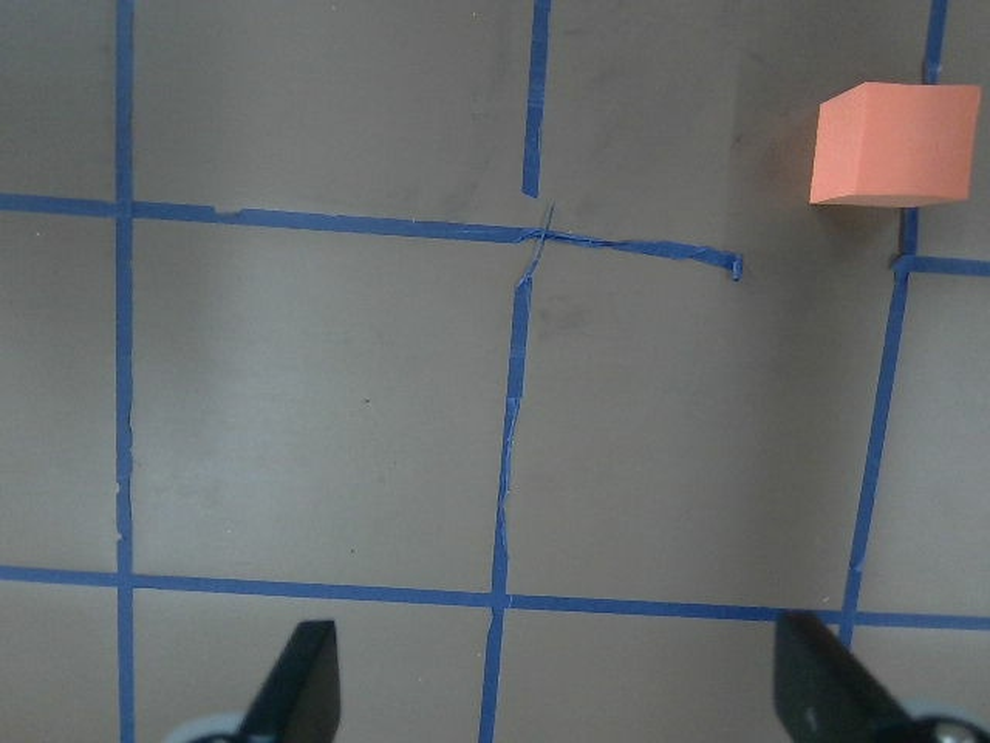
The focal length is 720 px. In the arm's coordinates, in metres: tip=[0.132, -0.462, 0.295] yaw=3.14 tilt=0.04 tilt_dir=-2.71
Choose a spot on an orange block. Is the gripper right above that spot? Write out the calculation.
Orange block: at (894, 143)
Spot straight below the gripper: (506, 423)
Error right in the picture ≈ 0.207 m
Error up in the picture ≈ 0.155 m
Picture right, in the arm's axes = (cos(yaw), sin(yaw)) = (cos(3.14), sin(3.14)) = (-1.000, 0.002)
Picture up, in the arm's axes = (-sin(yaw), cos(yaw)) = (-0.002, -1.000)
Move = error right × picture right + error up × picture up = 0.207 × (-1.000, 0.002) + 0.155 × (-0.002, -1.000) = (-0.207, -0.155) m
New position = tip + move = (0.132, -0.462) + (-0.207, -0.155) = (-0.075, -0.617) m
Length of the move = √((-0.207)² + (-0.155)²) = 0.259 m
Lined up (within 0.02 m)? 0.259 ≥ 0.02, so no
